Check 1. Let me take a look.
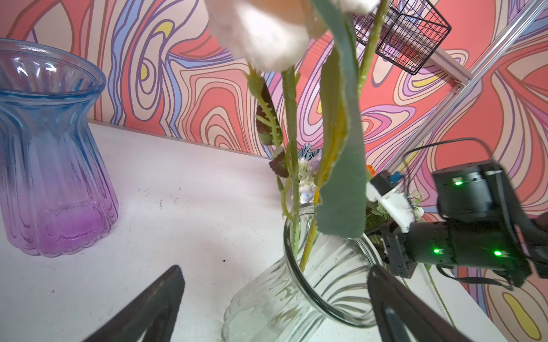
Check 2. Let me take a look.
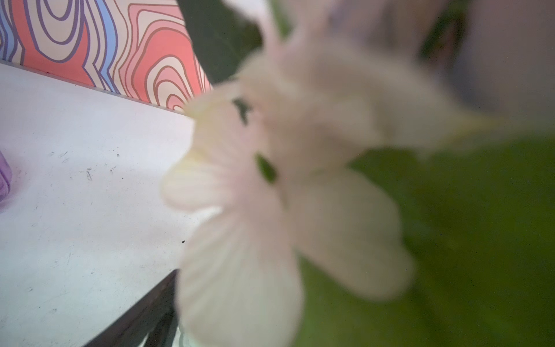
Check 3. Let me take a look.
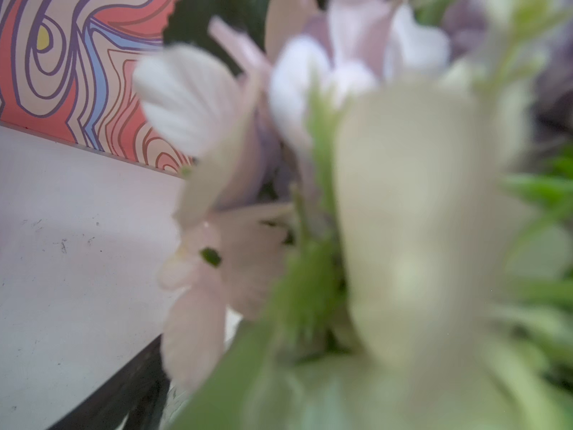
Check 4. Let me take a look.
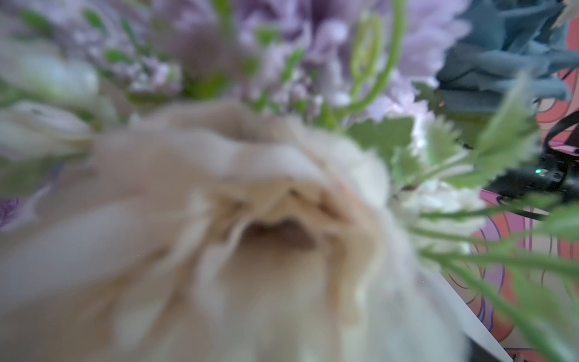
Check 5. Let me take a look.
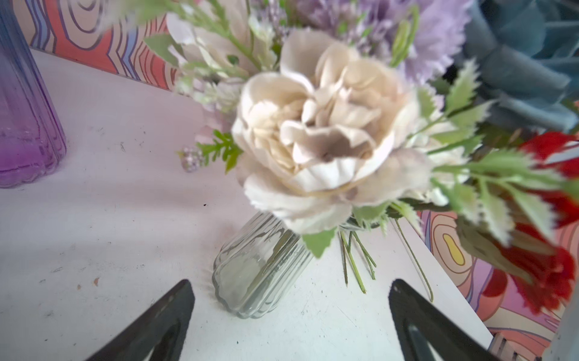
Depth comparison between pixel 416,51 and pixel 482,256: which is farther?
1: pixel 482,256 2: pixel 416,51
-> 1: pixel 482,256
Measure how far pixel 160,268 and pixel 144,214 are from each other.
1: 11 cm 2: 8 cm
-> 2: 8 cm
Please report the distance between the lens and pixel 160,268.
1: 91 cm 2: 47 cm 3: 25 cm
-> 3: 25 cm
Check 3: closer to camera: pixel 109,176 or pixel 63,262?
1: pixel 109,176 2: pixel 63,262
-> 2: pixel 63,262
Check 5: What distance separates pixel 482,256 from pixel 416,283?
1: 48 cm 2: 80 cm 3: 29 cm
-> 1: 48 cm
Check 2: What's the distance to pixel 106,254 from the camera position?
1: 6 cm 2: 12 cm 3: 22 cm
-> 3: 22 cm
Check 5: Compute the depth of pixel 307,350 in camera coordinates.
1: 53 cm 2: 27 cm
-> 2: 27 cm
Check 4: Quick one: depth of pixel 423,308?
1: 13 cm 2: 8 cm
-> 2: 8 cm
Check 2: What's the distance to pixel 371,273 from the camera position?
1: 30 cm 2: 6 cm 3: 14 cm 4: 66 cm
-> 2: 6 cm
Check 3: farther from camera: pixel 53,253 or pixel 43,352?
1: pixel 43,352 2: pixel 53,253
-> 2: pixel 53,253
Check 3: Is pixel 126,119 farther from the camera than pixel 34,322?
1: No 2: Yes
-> 2: Yes
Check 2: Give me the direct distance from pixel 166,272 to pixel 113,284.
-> 5 cm
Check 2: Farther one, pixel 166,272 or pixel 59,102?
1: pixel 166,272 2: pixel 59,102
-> 2: pixel 59,102
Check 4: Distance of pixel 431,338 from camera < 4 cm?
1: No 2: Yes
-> 1: No
